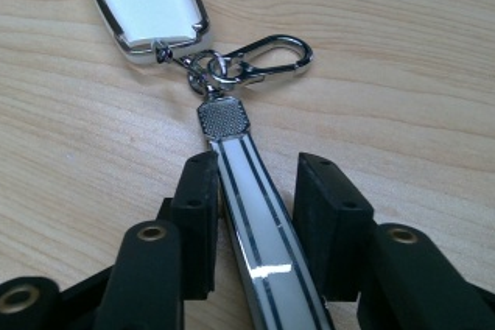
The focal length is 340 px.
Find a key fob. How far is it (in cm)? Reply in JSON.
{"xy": [153, 11], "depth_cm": 13.4}
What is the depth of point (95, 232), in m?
0.109
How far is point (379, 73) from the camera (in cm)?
13.7
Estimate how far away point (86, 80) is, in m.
0.135
